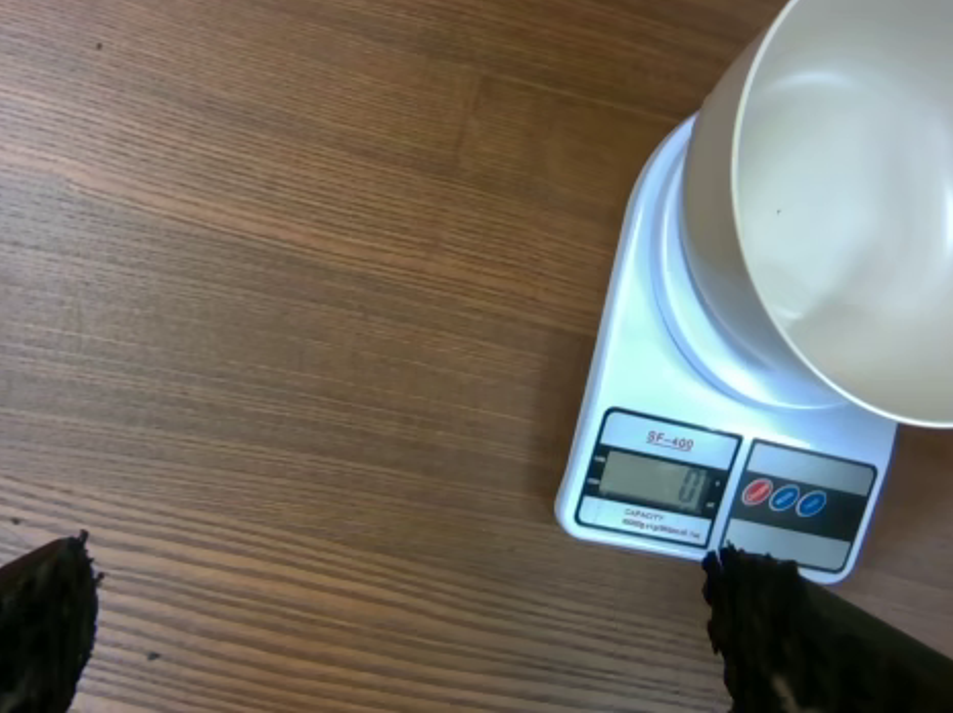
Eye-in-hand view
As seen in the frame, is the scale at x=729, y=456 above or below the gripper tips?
Above.
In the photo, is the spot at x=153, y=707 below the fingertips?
Yes.
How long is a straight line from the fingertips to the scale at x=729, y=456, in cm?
24.8 centimetres.
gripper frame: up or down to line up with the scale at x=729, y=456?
Down.
